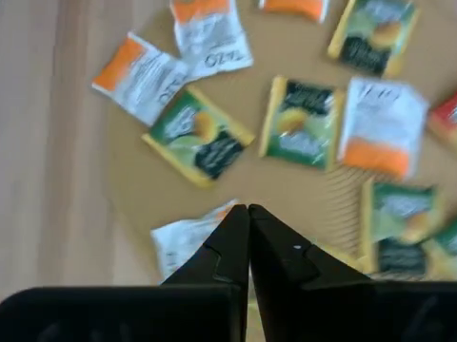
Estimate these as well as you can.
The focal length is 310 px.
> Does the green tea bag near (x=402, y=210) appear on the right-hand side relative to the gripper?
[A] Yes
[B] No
[A]
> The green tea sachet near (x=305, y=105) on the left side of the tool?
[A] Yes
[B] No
[B]
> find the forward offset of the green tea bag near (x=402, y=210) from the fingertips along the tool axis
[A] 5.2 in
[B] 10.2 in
[A]
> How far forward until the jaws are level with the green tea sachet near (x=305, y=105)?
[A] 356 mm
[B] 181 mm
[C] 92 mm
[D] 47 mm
[B]
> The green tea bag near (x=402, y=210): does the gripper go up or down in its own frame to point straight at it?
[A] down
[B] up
[A]
